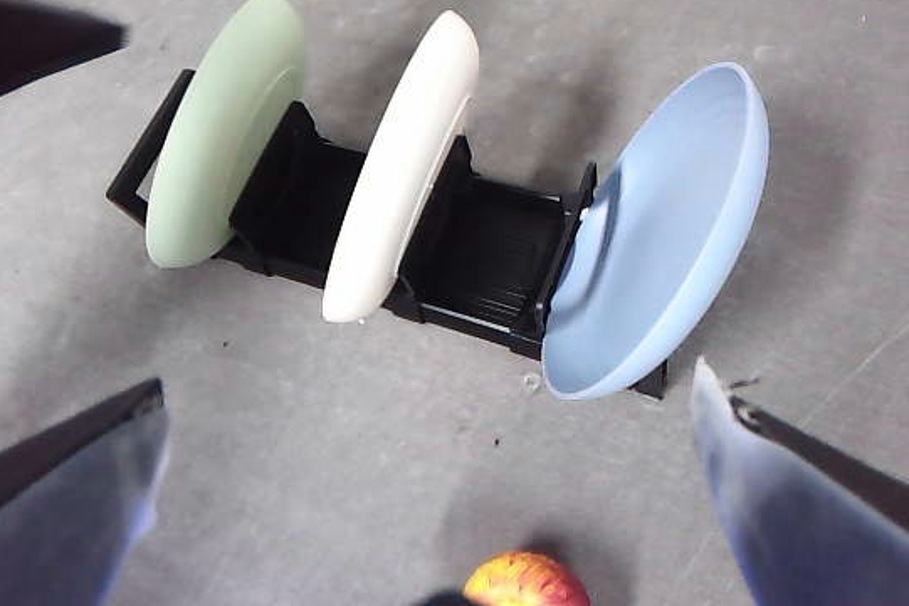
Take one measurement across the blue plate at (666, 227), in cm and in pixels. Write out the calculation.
Actual size ≈ 17.9 cm
Edge pixels: (580, 397), (744, 70)
Apparent size = √((744 - 580)² + (397 - 70)²) = 366 px
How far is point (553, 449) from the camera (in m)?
0.468
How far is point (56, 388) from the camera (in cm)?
57.0
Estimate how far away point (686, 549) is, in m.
0.427
